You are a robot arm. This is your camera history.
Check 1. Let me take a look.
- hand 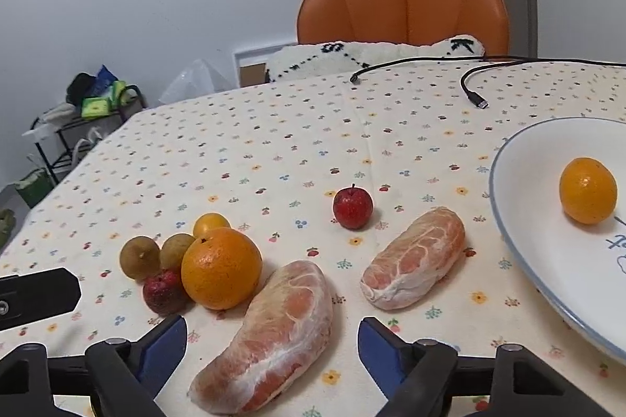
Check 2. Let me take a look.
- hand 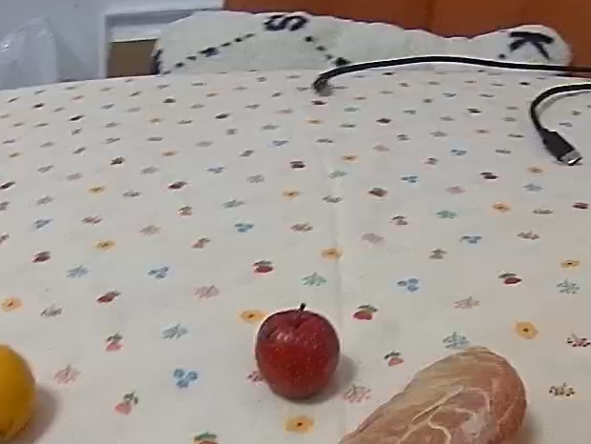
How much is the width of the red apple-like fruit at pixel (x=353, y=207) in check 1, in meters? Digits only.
0.025
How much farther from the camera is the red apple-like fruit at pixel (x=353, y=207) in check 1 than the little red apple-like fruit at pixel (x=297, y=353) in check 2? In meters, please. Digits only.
0.032
